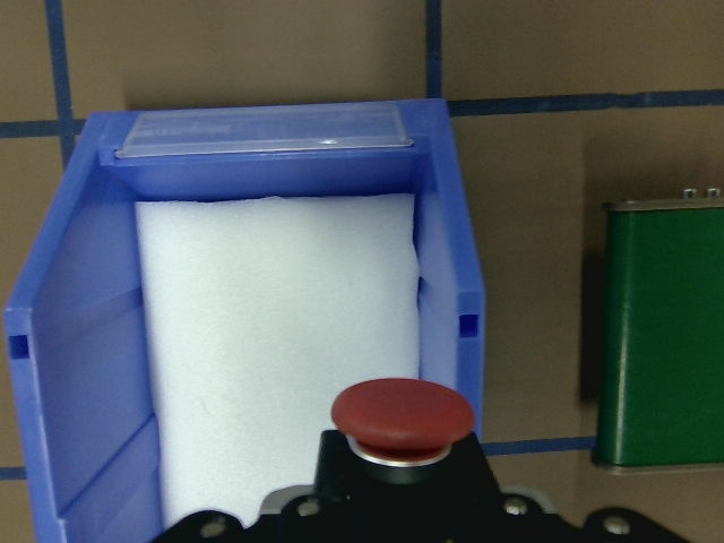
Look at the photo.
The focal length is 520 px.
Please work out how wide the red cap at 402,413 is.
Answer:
0.040 m
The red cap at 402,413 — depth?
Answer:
0.148 m
